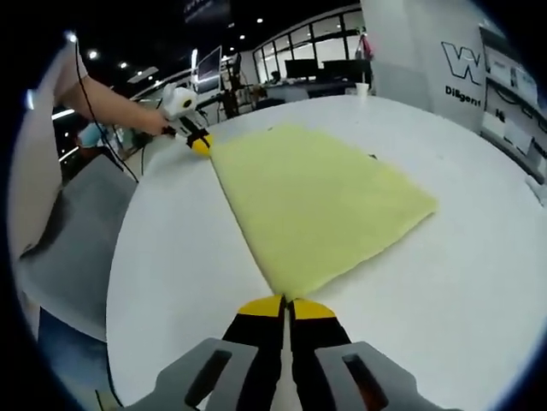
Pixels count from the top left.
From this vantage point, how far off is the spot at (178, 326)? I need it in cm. 11.5
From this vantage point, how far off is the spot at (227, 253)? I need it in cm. 16.8
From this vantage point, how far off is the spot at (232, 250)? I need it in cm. 17.0
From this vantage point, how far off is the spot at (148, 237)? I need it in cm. 20.7
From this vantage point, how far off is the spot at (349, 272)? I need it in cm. 13.3
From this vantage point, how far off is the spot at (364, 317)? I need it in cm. 10.5
